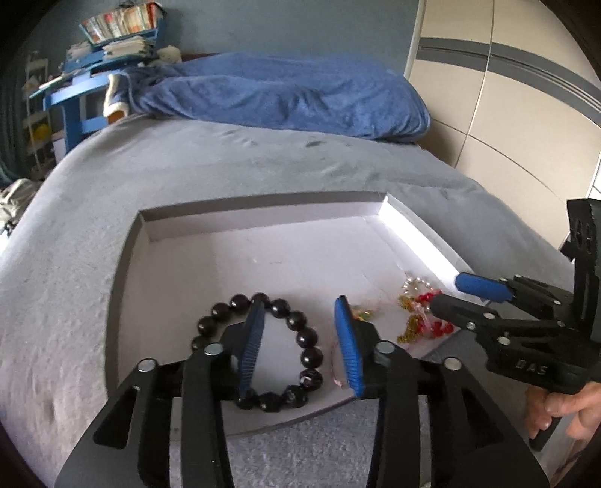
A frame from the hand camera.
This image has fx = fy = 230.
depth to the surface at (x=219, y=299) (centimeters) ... 16.3
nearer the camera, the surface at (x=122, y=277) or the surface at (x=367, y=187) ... surface at (x=122, y=277)
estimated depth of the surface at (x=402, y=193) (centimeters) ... 40.2
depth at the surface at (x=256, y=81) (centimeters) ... 71.4
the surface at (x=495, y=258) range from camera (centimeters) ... 28.3
